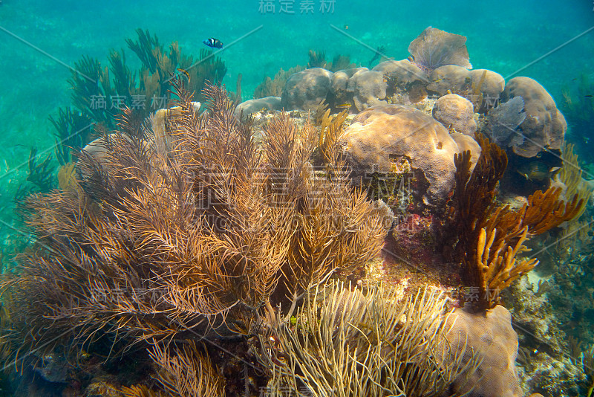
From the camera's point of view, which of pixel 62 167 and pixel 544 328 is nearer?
pixel 544 328

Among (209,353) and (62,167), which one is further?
(62,167)

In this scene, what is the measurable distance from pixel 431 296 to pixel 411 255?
36.0 inches

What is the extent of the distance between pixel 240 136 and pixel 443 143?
301cm

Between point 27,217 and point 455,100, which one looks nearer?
point 27,217

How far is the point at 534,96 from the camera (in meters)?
5.87

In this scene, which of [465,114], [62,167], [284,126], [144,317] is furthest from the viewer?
[62,167]

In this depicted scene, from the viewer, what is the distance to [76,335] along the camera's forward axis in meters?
2.77

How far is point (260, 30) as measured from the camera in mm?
30156

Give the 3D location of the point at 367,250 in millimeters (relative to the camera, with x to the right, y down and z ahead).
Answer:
(782, 577, 2717)

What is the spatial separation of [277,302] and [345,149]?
2296 mm

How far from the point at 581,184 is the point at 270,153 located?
750cm

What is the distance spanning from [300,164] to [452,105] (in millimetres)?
3979

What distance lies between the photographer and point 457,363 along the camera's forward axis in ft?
6.77

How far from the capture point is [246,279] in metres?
2.26

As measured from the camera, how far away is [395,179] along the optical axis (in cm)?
349

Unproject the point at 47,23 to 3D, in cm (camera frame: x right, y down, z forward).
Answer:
(-2557, -1789, 2522)

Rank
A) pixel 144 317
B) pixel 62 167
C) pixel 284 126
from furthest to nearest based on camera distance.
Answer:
pixel 62 167 → pixel 284 126 → pixel 144 317

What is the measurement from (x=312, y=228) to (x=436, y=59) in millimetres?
8941

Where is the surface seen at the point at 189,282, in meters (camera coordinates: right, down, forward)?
(-1.03, 0.81, 2.36)

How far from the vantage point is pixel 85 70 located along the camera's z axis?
1085 centimetres

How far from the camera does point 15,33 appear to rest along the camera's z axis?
23.9 meters

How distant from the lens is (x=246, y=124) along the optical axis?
377 centimetres
